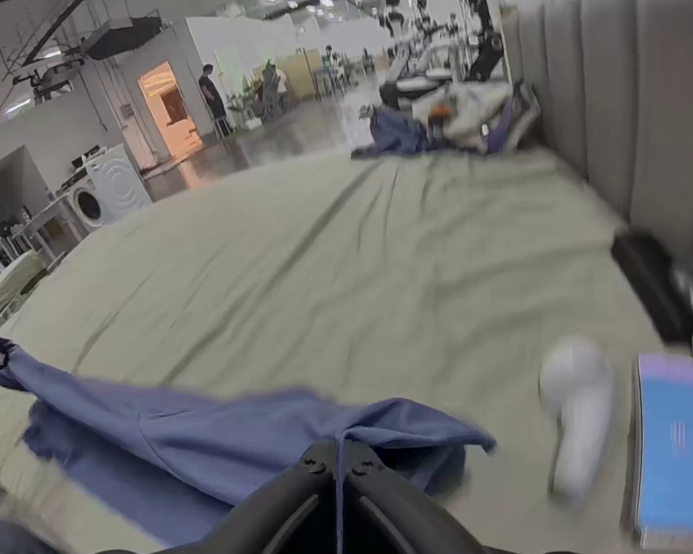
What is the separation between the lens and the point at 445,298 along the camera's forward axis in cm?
35.2

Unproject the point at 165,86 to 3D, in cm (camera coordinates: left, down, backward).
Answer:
(392.2, -432.1, -574.2)

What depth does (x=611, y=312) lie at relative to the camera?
27.0cm

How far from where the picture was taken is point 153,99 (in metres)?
5.884

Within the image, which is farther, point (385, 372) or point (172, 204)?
point (172, 204)

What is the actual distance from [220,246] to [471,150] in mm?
613

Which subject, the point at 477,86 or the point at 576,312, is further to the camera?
the point at 477,86

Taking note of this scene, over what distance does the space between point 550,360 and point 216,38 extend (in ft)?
25.575

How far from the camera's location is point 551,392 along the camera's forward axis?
0.228 metres

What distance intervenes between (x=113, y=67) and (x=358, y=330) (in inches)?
351.85

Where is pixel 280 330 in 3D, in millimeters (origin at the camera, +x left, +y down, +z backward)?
(79, 63, -381)

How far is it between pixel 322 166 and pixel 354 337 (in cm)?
66.2

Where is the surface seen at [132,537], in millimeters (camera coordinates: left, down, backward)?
(195, 229, -185)

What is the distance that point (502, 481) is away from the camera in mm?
189

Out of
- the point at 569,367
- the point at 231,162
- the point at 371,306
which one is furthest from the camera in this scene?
the point at 231,162

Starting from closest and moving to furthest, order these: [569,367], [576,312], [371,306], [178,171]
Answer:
[569,367] → [576,312] → [371,306] → [178,171]

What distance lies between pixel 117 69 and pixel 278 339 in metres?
8.846

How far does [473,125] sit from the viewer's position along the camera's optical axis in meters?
0.701

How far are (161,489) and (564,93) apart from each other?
0.844 metres

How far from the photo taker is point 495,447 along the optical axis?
210mm

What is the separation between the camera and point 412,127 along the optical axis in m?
0.838

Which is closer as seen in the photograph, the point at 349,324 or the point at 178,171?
the point at 349,324

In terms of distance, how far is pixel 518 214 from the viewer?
1.480 feet
